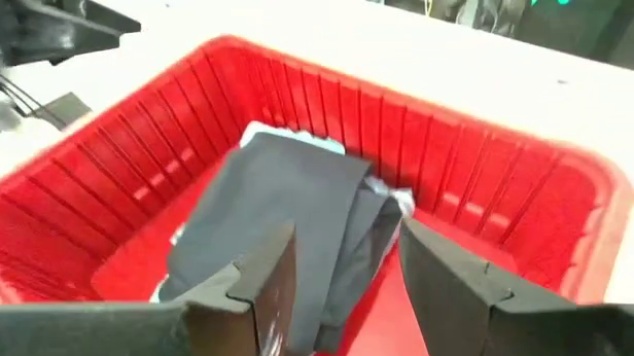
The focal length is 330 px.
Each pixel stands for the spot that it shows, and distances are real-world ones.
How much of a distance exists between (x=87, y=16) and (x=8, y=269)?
0.27 meters

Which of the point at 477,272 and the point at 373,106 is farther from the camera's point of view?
the point at 373,106

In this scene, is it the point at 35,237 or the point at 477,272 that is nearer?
the point at 477,272

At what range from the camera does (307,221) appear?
0.39 m

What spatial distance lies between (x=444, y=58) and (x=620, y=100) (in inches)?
12.02

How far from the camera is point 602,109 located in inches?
21.84

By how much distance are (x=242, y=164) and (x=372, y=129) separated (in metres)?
0.18

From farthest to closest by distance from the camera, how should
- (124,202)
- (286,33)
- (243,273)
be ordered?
(286,33), (124,202), (243,273)

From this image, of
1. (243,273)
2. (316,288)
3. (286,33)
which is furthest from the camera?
(286,33)

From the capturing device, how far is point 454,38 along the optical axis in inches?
28.86

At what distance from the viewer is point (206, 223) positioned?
404 millimetres

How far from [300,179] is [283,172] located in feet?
0.09

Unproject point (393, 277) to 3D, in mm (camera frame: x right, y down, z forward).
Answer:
(101, 131, 441)

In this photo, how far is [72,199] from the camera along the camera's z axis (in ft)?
1.42

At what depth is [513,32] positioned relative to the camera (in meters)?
2.12

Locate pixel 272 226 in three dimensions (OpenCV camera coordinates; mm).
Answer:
(-54, 58, 398)

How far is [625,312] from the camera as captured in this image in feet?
0.12

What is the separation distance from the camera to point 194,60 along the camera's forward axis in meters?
0.50

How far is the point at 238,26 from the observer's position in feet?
2.97

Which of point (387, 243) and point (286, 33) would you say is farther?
point (286, 33)

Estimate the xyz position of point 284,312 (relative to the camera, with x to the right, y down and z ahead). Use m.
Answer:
(-0.009, 0.035, 0.088)

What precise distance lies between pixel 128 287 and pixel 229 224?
0.20 meters
